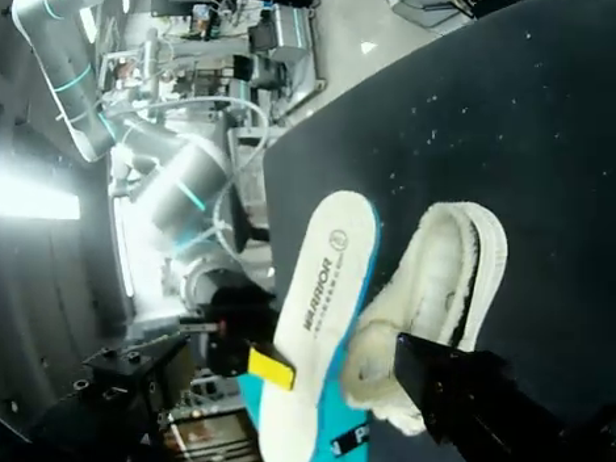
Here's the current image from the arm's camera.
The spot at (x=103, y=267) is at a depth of one hundred fifty-seven inches.
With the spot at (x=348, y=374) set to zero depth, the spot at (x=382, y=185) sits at four inches.
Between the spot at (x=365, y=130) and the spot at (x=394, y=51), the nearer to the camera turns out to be the spot at (x=365, y=130).
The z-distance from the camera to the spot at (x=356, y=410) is fifteen inches.
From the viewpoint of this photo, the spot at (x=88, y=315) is one hundred forty-four inches away.
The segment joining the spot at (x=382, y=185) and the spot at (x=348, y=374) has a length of nine inches.
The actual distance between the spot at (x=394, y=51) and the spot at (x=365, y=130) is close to forty-four inches.
